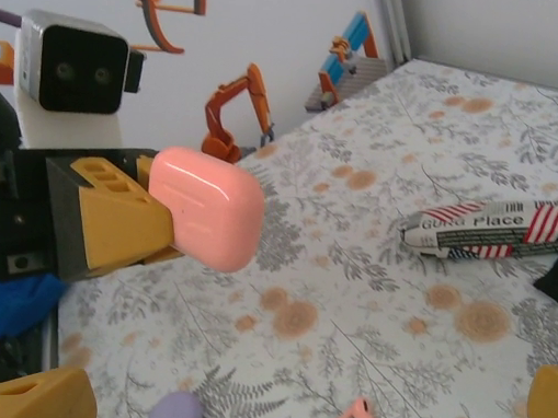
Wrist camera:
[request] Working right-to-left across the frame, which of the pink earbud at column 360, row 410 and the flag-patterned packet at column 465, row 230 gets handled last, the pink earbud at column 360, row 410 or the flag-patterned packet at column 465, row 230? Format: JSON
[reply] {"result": "the pink earbud"}
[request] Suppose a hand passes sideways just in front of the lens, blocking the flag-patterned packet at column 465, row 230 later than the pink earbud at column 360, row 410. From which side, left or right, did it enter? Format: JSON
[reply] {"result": "left"}
